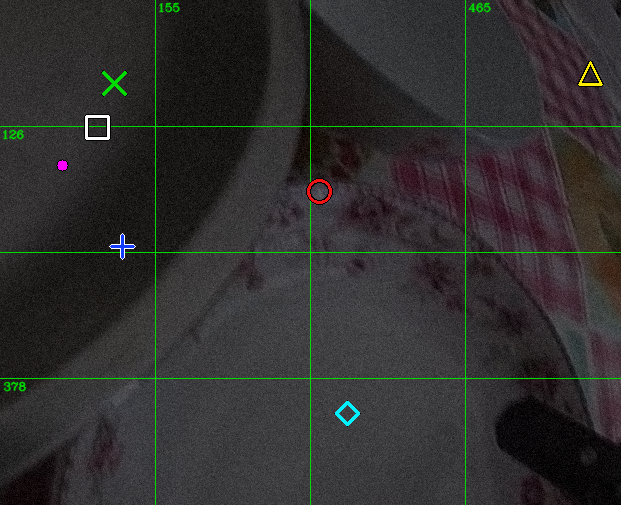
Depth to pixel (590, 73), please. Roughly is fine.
In this image, the depth of pixel (590, 73) is roughly 42 cm.
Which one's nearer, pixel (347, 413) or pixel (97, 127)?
In this photo, of pixel (347, 413) and pixel (97, 127), the one closer to the camera is pixel (97, 127).
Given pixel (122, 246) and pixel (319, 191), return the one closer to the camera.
Comparing how far pixel (122, 246) and pixel (319, 191) are from the camera, the nearer is pixel (122, 246).
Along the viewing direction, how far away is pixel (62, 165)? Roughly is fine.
Pixel (62, 165) has a depth from the camera of 12 cm.
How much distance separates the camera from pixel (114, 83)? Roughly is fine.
The picture puts pixel (114, 83) at a depth of 13 cm.
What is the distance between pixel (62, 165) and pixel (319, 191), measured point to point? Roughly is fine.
The distance from pixel (62, 165) to pixel (319, 191) is 6 cm.
